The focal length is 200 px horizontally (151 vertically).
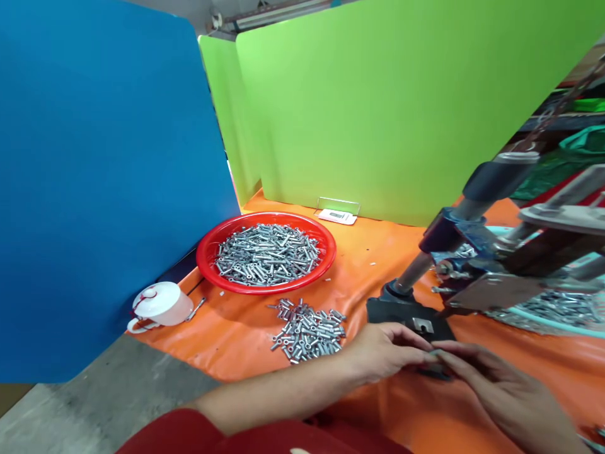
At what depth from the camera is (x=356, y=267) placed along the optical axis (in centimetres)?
55.0

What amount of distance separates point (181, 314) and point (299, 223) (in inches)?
17.54

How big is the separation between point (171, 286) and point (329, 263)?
34.2 centimetres

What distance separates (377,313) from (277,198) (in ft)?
1.934

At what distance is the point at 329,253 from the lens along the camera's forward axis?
46.9 cm

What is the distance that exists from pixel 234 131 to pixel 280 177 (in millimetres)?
247

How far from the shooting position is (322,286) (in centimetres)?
50.1

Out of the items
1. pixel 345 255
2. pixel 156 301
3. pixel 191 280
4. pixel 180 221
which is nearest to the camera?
pixel 156 301

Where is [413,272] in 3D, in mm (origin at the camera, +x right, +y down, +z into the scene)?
(196, 109, 403)

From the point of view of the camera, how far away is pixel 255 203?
814mm

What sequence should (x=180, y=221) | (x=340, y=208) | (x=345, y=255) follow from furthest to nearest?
1. (x=340, y=208)
2. (x=345, y=255)
3. (x=180, y=221)

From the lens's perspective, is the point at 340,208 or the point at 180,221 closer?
the point at 180,221

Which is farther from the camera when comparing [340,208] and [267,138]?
[340,208]

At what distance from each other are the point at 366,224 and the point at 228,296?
524 millimetres

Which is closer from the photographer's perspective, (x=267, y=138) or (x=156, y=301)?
(x=156, y=301)

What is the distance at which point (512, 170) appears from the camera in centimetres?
23.6

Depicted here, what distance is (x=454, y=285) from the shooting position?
0.266 m

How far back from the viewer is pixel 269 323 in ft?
1.337

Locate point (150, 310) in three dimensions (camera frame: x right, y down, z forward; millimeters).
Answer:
(-296, 219, 336)

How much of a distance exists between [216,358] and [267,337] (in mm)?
106

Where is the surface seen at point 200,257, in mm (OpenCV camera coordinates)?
(-244, 97, 436)

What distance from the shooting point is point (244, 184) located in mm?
749

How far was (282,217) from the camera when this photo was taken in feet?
2.179
